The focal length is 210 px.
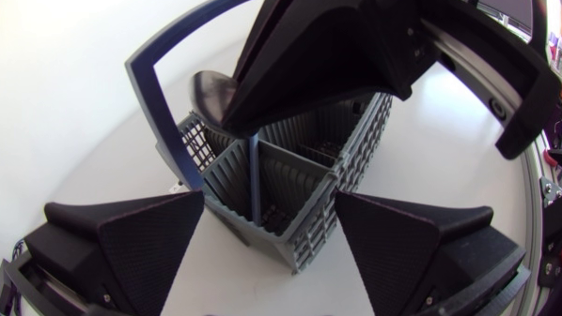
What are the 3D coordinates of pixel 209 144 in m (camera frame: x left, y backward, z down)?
(0.073, -0.209, -0.013)

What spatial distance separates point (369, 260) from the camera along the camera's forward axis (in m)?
0.076

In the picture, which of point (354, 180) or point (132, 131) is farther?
point (132, 131)

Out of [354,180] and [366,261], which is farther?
[354,180]

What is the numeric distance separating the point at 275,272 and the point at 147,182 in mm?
261

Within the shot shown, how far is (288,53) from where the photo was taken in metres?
0.062

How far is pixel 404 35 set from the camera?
0.047m

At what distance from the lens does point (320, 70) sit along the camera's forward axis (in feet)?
0.249

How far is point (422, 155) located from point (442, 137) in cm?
5.9

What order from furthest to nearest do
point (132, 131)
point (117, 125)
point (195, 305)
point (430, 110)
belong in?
point (117, 125) > point (132, 131) > point (430, 110) > point (195, 305)

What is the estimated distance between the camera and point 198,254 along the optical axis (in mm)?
217

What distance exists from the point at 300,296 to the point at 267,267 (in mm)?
46

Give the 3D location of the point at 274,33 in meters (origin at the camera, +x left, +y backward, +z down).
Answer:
(0.002, -0.065, -0.043)

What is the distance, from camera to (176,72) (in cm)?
58.2

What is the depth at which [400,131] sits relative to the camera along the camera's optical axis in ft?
0.933

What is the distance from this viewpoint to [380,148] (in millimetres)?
273

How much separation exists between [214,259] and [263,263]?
0.056 meters

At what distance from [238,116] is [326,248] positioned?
0.562 feet

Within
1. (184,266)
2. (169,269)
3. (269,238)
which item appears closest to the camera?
(169,269)

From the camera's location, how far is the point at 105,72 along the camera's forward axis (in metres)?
0.395

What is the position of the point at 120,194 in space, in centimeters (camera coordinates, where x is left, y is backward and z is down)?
(28.5, -30.0, 7.3)

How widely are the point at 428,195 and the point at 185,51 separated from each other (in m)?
0.723

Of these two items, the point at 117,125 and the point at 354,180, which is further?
the point at 117,125
